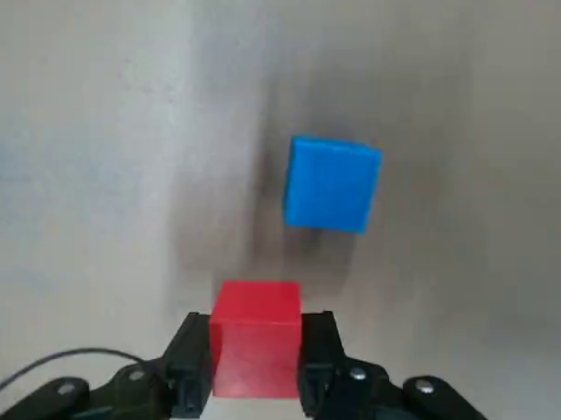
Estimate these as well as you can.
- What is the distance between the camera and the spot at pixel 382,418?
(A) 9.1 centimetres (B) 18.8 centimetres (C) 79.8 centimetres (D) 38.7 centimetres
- A
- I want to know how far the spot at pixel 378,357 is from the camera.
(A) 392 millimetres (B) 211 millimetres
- B
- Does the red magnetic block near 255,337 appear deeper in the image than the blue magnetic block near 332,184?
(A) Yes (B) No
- B
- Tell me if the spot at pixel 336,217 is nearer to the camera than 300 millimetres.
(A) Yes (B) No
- A
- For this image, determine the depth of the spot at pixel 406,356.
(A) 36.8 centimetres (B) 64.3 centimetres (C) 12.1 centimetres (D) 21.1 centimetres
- D
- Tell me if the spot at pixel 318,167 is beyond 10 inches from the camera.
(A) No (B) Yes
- A
